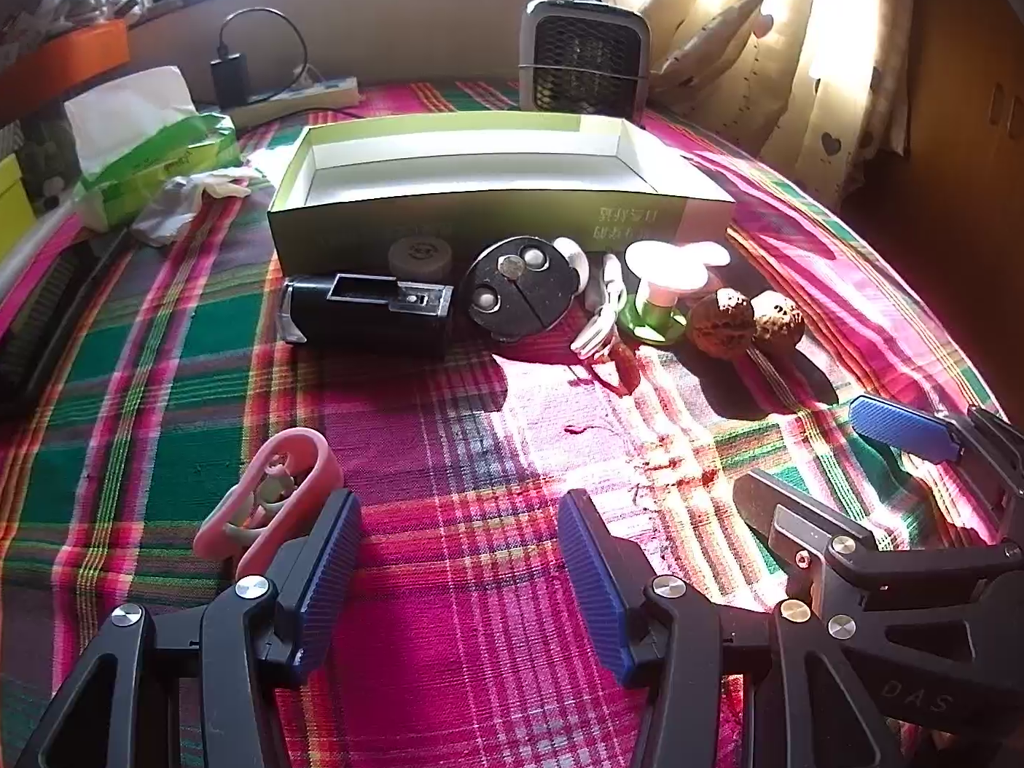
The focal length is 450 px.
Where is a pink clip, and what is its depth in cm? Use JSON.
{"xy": [274, 503], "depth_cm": 12.4}
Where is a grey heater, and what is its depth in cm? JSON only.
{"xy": [584, 60], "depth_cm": 30.5}
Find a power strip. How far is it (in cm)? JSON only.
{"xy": [299, 93], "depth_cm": 42.3}
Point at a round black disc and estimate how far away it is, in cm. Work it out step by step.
Position in the image: (522, 290)
Endpoints: (482, 252), (554, 324)
Apparent size = √((554 − 482)² + (324 − 252)²) = 102 px
Physical size ≈ 4.1 cm
Depth = focal length × physical size / apparent size = 450 × 4.1 / 102 = 18.1 cm
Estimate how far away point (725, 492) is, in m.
0.128
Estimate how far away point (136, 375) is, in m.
0.163
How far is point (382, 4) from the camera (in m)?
0.471
